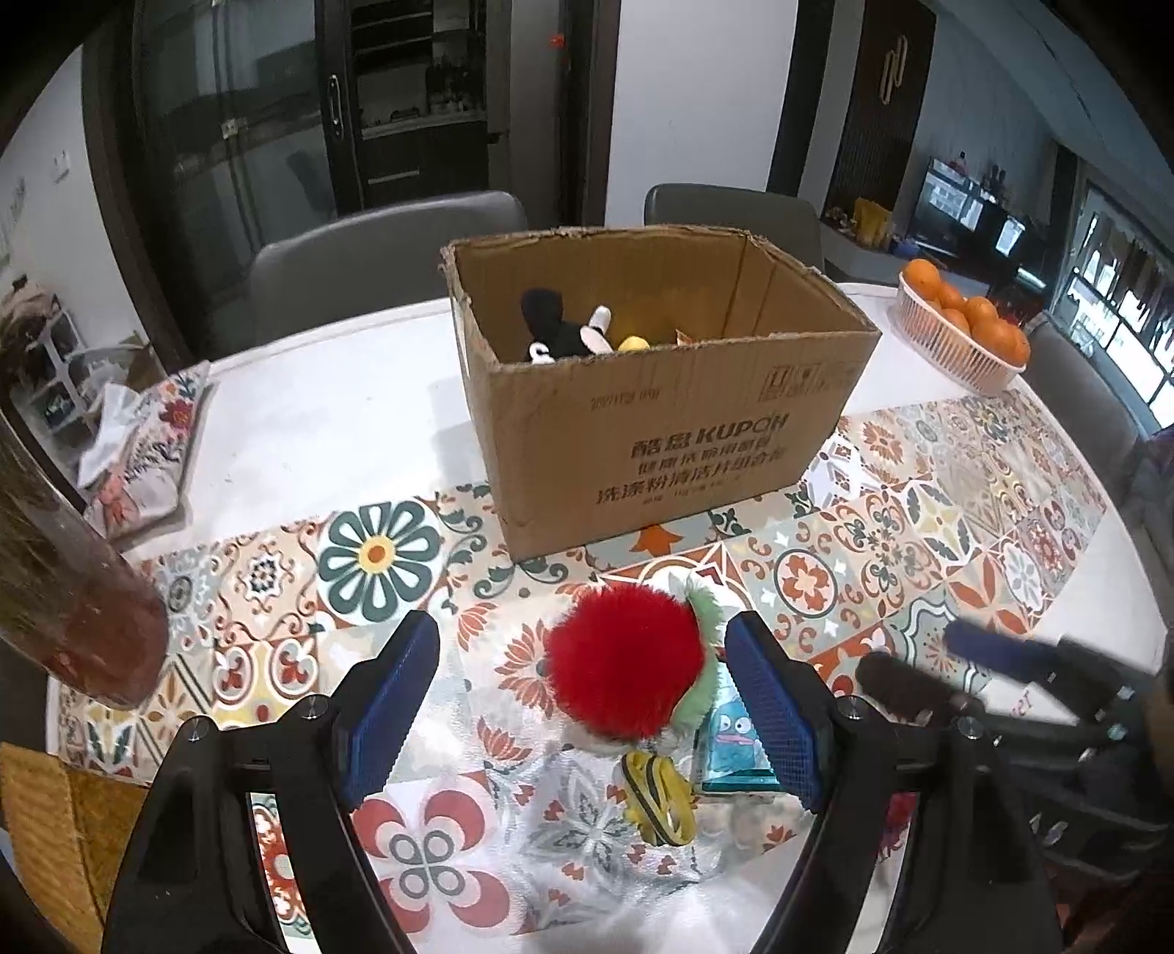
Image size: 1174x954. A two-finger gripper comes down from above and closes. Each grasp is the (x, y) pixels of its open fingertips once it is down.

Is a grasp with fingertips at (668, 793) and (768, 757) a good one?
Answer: No

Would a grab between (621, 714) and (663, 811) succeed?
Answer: No

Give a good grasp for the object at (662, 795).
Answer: [[602, 804], [705, 791]]

